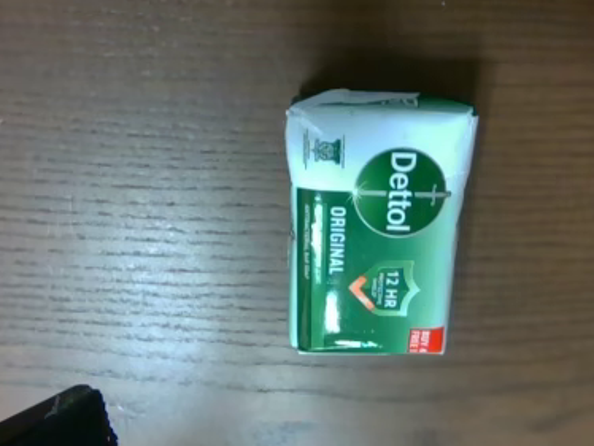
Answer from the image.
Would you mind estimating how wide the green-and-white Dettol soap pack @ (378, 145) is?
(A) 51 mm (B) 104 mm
(A) 51 mm
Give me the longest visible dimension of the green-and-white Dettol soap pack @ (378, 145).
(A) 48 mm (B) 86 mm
(B) 86 mm
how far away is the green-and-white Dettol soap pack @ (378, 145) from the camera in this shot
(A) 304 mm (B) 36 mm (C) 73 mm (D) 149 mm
(D) 149 mm
